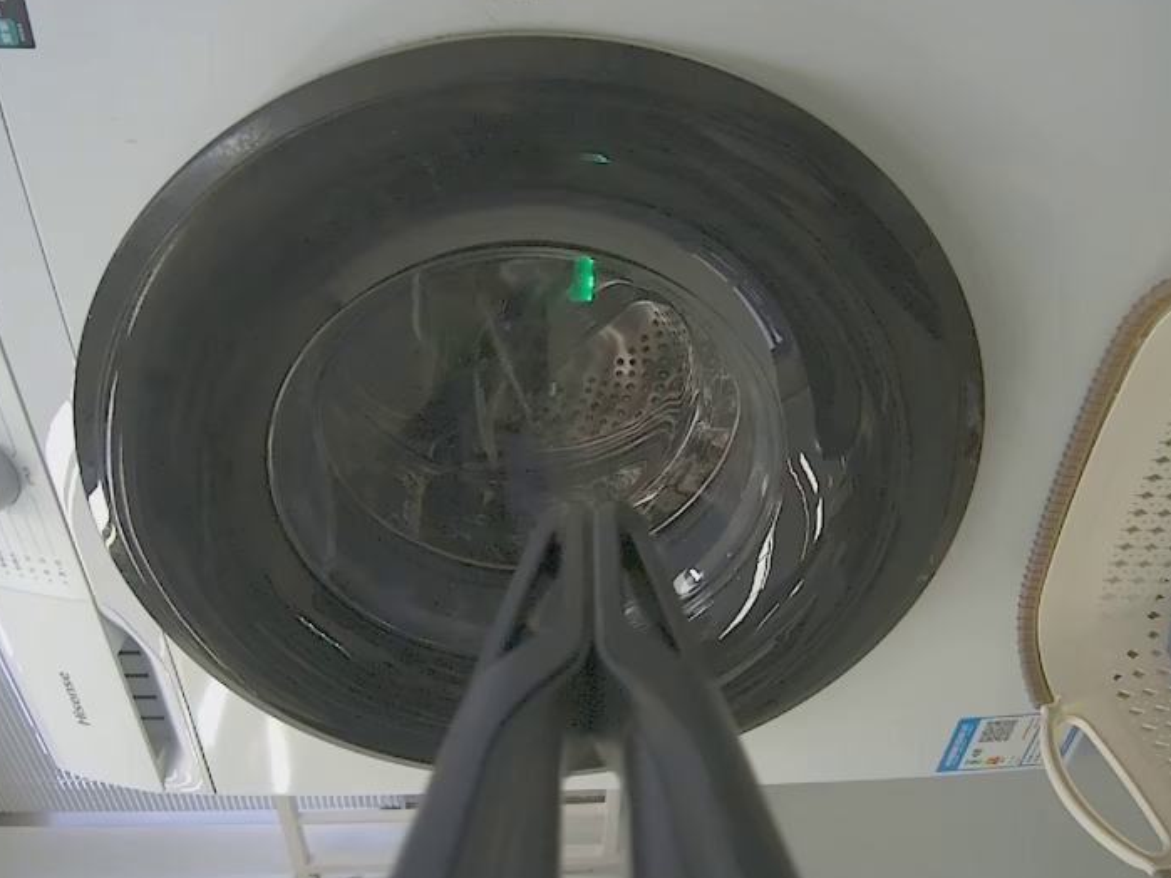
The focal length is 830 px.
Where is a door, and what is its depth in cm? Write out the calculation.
Position in the image: (163, 342)
Opposite edges: (81, 445), (976, 338)
Apparent size = √((976 - 81)² + (445 - 338)²) = 901 px
Physical size ≈ 42.6 cm
Depth = focal length · physical size / apparent size = 830 · 42.6 / 901 = 39.2 cm
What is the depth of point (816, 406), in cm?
41.4
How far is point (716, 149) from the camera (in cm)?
32.9
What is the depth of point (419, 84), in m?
0.318
